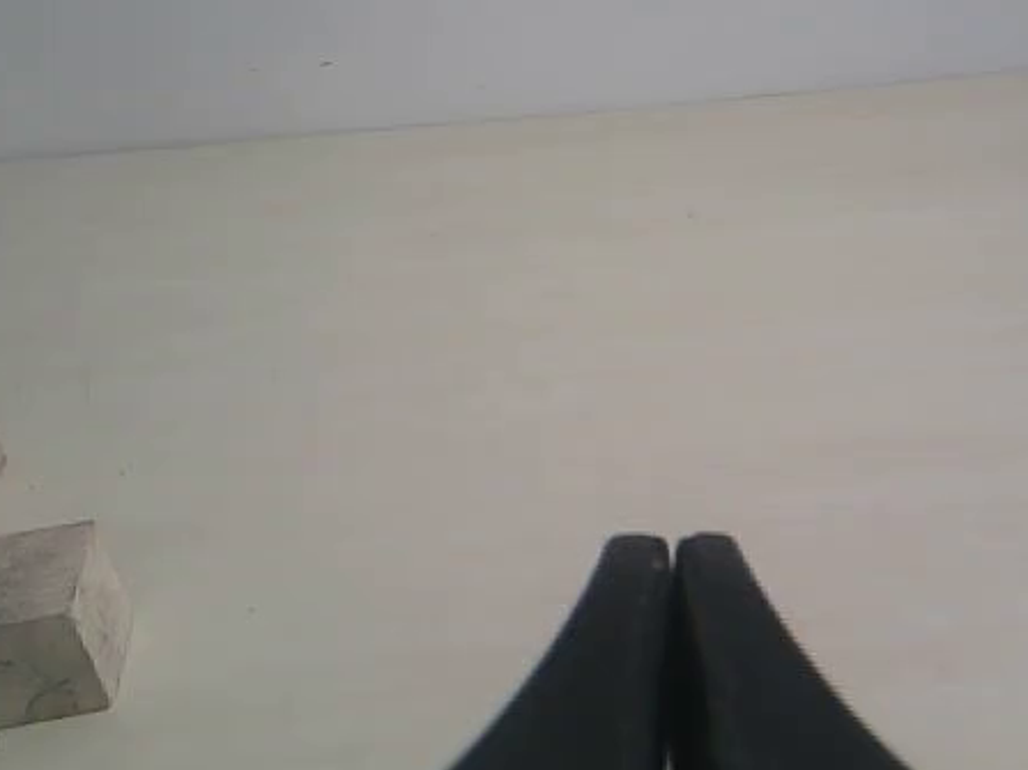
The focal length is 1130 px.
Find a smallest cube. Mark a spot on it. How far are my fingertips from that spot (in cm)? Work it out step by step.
Where the fingertips would meet: pixel (680, 622), depth ≈ 12.0 cm
Smallest cube: pixel (24, 626), depth ≈ 30.7 cm
Forward = object depth - fingertip depth = 30.7 - 12.0 = 18.7 cm
Right of the fingertips ≈ -17.4 cm
Down from the fingertips ≈ 5.3 cm
Total distance = √(forward² + right² + down²) = √(18.7² + (-17.4)² + 5.3²) = 26.1 cm
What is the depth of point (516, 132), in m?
0.654
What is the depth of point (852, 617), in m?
0.349
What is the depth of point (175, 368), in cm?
47.0
